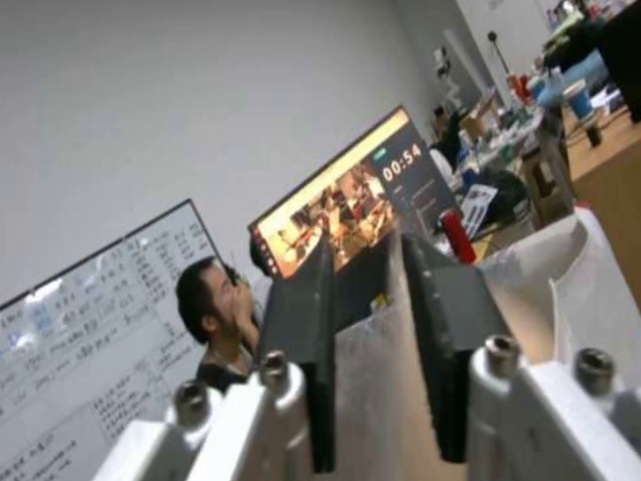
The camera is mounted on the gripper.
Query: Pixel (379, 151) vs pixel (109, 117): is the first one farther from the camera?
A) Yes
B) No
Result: B
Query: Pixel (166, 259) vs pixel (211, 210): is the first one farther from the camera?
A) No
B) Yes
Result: A
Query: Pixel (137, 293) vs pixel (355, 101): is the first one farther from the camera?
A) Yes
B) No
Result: B
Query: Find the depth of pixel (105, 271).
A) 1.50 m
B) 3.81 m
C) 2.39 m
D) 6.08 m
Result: C
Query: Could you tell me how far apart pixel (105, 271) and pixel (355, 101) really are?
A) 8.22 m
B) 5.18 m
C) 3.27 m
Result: C
